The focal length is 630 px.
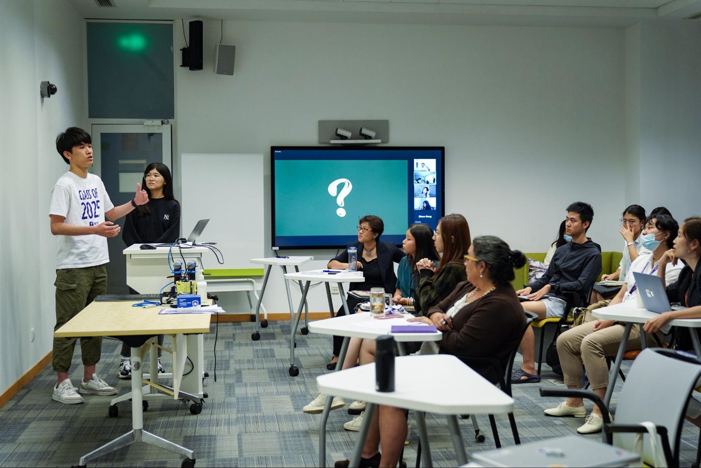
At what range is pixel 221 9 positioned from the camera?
21.5 feet

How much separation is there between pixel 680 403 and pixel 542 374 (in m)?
3.11

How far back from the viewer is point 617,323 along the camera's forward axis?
387cm

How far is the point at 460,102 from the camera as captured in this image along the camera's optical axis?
7309mm

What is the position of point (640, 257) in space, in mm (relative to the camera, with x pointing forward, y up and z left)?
(4156, -157, -1914)

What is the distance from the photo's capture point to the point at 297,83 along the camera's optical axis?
7.10 meters

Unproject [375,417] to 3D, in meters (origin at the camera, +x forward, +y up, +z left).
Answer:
(2.96, -0.86, -0.12)

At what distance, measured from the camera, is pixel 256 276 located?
679cm

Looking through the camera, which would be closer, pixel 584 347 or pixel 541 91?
pixel 584 347

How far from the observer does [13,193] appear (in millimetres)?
4449

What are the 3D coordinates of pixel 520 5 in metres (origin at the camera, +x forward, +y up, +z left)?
(6.77, 2.45, -1.82)

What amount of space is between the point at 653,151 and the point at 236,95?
15.8ft

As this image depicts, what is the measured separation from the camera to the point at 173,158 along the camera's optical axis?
705 centimetres

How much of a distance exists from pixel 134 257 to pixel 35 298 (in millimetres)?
1499

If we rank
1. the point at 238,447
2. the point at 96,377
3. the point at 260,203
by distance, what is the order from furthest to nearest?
the point at 260,203 → the point at 96,377 → the point at 238,447

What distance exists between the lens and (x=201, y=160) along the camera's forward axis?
6.78 m

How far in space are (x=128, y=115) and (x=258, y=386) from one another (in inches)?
152

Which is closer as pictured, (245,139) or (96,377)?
(96,377)

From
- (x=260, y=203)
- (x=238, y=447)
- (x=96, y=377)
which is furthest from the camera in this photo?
(x=260, y=203)

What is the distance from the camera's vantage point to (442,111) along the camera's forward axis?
23.9 feet

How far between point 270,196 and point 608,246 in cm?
404

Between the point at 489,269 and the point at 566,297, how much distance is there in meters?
2.23

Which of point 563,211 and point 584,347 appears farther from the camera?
point 563,211
